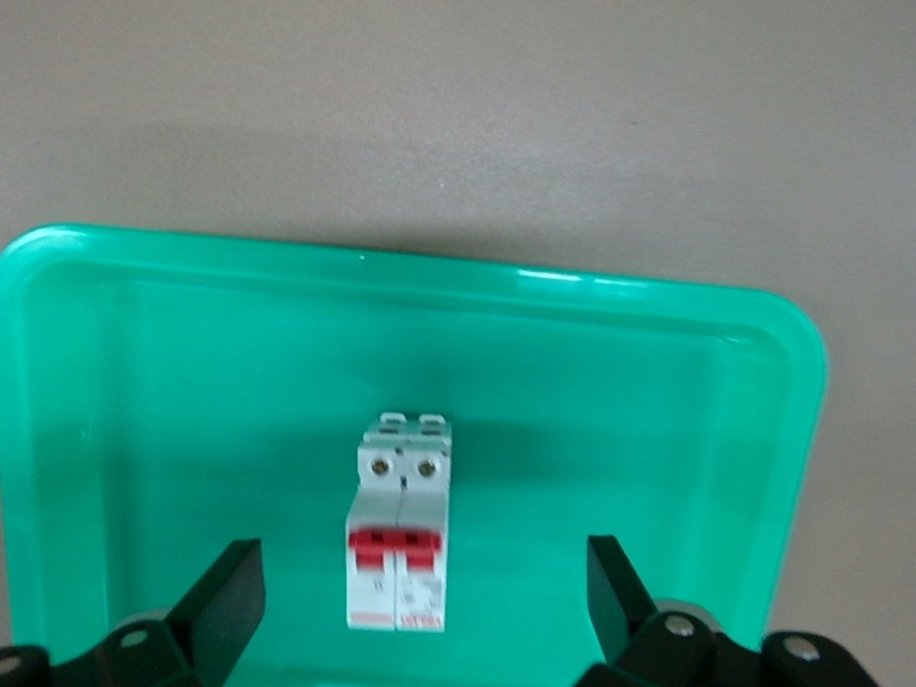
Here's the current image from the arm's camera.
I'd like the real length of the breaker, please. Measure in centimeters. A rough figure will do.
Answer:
9 centimeters
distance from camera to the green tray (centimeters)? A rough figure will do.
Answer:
25 centimeters
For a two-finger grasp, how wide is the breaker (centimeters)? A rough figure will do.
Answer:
3 centimeters
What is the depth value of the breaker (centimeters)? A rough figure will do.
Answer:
20 centimeters
